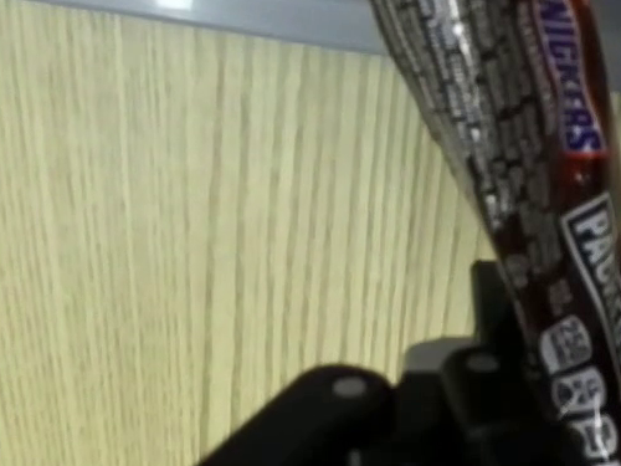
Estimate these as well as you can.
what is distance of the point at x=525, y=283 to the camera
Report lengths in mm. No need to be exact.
131
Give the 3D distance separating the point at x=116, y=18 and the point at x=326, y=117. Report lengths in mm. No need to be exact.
54
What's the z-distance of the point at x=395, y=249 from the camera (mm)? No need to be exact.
226
